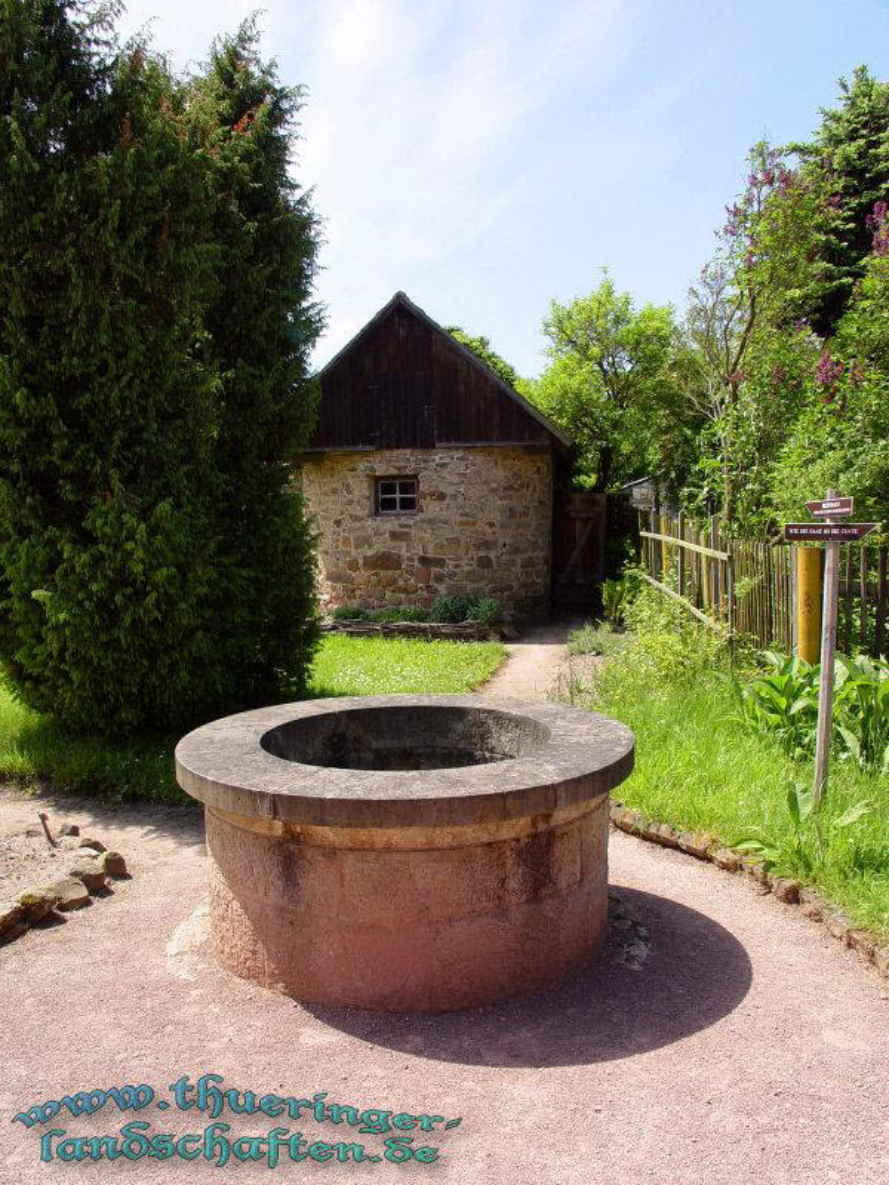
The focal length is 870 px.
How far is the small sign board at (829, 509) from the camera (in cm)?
463.3
